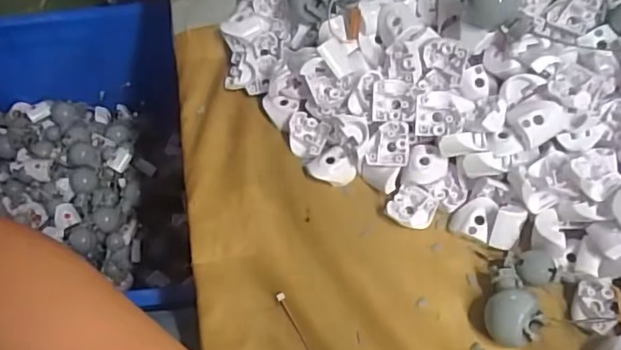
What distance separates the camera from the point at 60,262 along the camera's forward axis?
343 millimetres

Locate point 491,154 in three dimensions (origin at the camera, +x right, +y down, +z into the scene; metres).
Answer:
(0.127, -0.014, 0.396)

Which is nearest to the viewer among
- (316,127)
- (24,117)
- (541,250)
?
(541,250)

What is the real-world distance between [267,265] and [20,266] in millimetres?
157

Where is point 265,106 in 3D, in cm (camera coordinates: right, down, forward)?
(-3.7, -5.7, 47.3)

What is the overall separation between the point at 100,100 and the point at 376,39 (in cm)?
61.0

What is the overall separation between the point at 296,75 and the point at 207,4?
16.3 cm

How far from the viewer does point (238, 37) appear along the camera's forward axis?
500 millimetres

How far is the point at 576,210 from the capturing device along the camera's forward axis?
380mm

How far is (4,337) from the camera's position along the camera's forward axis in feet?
1.101

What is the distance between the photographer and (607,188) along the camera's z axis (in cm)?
37.8

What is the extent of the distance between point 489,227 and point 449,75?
11.6 centimetres

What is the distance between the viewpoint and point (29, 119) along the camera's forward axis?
91.4 centimetres

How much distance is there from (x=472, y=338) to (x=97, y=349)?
0.232 m

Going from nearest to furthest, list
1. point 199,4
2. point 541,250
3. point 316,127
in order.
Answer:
point 541,250 → point 316,127 → point 199,4

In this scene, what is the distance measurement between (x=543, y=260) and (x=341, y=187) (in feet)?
0.503

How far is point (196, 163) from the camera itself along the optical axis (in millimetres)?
461

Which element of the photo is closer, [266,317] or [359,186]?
[266,317]

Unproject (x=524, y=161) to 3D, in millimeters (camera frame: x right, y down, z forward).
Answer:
(154, -10, 406)

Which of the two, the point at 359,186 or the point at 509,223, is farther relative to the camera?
the point at 359,186

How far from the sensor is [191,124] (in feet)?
1.584

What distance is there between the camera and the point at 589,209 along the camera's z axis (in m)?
0.376

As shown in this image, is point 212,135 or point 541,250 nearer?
point 541,250
